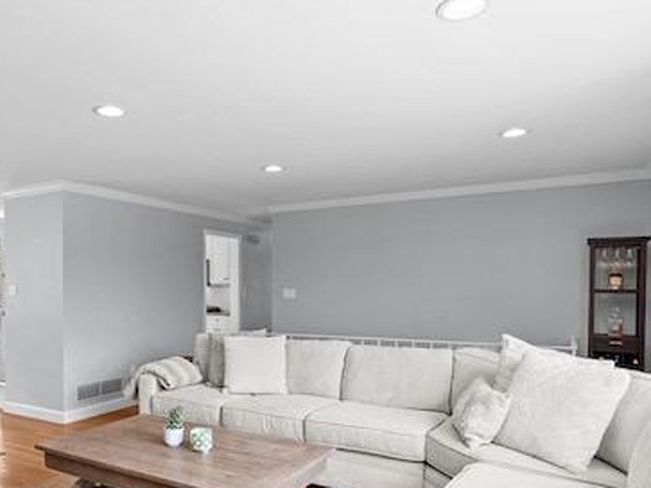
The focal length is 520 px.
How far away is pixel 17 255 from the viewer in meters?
4.97

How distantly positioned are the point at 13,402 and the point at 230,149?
3.56 m

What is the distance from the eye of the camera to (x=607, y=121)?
143 inches

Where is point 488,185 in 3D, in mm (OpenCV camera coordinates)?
(1581, -555, 5552)

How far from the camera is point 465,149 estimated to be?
419 cm

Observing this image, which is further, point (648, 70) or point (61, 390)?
point (61, 390)

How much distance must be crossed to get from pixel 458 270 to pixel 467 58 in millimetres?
3372

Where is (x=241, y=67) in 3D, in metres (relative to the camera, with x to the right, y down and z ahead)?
(-0.41, -0.82, 2.46)

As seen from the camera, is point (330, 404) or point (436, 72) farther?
point (330, 404)

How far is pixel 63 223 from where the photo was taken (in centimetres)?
470

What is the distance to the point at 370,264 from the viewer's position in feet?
19.7

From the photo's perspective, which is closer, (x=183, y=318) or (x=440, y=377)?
(x=440, y=377)

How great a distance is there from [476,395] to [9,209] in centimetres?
478

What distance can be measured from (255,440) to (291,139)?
2042 millimetres

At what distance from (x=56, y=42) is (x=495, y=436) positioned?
283 centimetres

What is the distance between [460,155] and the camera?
14.2 feet

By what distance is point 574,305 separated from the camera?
17.2ft

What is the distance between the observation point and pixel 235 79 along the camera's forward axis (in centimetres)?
261

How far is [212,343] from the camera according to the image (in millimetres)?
4277

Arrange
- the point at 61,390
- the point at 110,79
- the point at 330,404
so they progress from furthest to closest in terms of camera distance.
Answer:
the point at 61,390 > the point at 330,404 > the point at 110,79

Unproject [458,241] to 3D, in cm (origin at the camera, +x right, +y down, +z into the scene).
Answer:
(133, 0, 568)

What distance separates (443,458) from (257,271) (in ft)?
18.6

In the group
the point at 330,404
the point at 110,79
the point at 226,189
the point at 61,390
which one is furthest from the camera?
the point at 226,189
